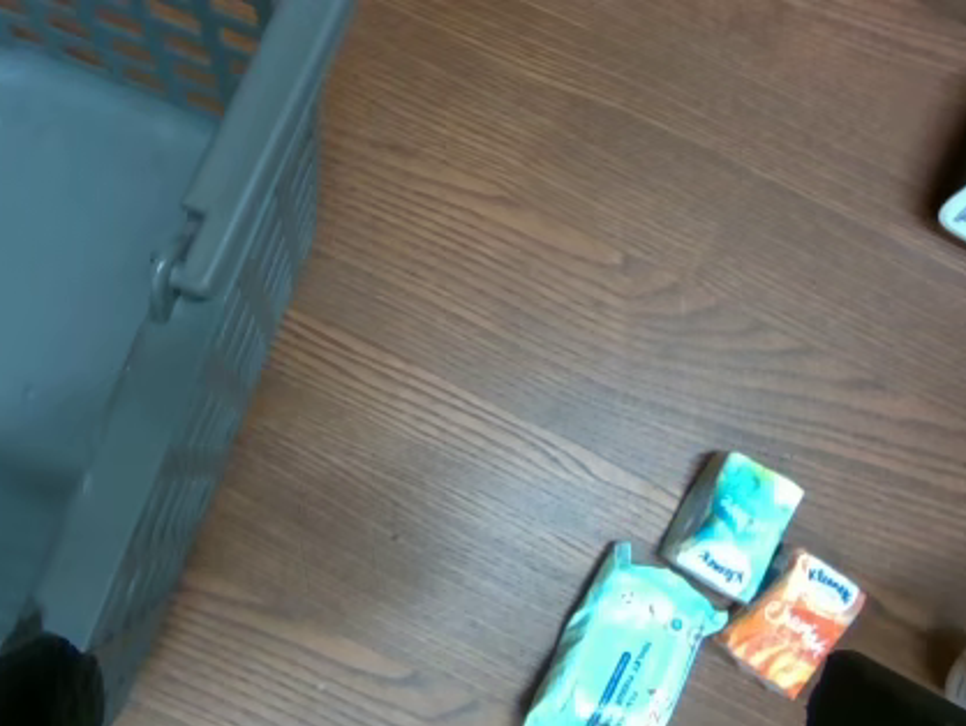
Q1. I need to point straight at the grey plastic basket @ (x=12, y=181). How much left/right, how much up/down?
A1. 249 millimeters left, then 7 millimeters up

Q2. Distance from the jaw tips to the grey plastic basket along the approach axis?
A2. 368 millimeters

